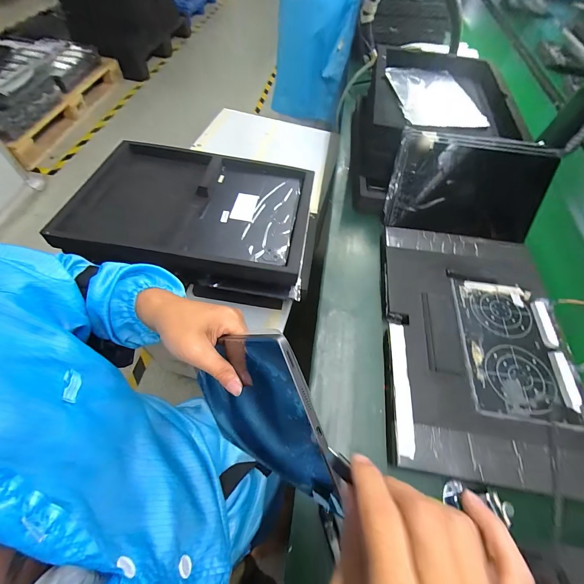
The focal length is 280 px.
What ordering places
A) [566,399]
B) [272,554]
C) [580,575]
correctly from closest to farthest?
1. [580,575]
2. [566,399]
3. [272,554]

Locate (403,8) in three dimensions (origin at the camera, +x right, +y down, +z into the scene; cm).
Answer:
(31.3, -79.7, 79.8)

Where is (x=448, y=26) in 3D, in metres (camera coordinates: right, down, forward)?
(0.478, -0.811, 0.867)

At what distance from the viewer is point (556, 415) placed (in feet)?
1.170

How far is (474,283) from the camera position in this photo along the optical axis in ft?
1.505

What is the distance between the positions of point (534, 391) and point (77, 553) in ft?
1.657

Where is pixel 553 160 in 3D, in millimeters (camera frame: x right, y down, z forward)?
(432, -217, 469)

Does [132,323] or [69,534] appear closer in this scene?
[69,534]

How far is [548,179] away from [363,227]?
0.311m

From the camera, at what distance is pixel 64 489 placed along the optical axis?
223 millimetres

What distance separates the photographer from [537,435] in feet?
1.133

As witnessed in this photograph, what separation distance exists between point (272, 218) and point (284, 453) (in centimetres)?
40.0

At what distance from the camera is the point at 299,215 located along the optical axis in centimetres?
55.7

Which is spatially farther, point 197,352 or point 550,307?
point 550,307

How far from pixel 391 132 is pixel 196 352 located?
49.4 centimetres

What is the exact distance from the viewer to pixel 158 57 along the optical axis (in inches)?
78.08

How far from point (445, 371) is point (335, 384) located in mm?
150

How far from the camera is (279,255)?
1.612ft

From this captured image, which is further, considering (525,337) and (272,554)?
(272,554)

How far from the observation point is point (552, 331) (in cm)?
41.2

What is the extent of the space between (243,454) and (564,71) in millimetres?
1590

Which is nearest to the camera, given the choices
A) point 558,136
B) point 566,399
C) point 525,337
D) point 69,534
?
point 69,534

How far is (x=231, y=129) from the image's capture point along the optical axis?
3.430 ft
